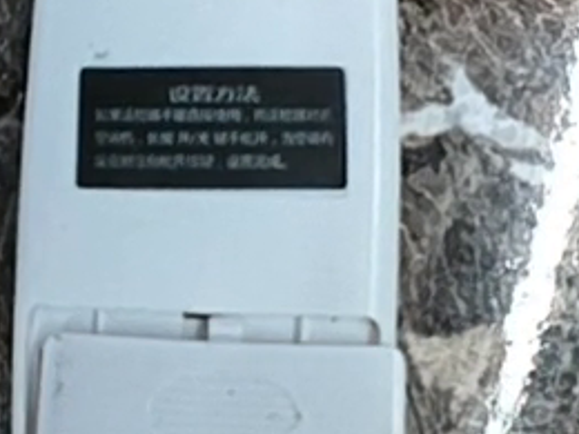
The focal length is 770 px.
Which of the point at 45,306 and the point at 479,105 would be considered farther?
the point at 479,105

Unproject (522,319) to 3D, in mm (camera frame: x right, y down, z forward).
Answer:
(39, 17, 123)

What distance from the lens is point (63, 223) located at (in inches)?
3.96

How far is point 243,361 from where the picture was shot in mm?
98

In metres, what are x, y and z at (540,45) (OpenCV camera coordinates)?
(0.044, -0.029, 0.125)

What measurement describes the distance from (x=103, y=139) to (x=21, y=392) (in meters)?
0.037

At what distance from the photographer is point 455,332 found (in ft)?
0.400

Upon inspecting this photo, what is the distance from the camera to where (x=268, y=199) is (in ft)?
0.337

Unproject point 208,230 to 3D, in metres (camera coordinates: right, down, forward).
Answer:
(-0.011, 0.002, 0.102)

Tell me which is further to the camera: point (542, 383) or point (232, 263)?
point (542, 383)

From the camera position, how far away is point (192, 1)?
0.103 m

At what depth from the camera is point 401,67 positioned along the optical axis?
12.3 centimetres

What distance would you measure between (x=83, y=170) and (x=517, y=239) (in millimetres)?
70

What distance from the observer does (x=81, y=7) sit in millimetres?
102

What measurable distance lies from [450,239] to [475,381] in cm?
2.4

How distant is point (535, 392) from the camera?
0.402 ft

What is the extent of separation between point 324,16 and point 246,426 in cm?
5.6

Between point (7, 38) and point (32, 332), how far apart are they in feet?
0.167

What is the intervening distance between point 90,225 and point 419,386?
2.30 inches

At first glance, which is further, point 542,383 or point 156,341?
point 542,383

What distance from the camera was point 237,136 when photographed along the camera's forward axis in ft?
0.337
